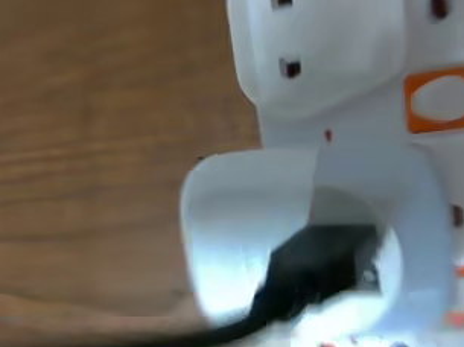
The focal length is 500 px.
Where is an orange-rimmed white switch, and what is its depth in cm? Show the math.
Location: (446, 93)
Opposite edges: (444, 70), (451, 130)
Size in the image = √((451 − 444)² + (130 − 70)²) = 60 px
Actual size ≈ 1.6 cm
Depth = focal length × actual size / size in the image = 500 × 1.6 / 60 = 13.3 cm
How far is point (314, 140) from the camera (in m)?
0.141
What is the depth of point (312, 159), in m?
0.116
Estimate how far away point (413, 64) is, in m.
0.127
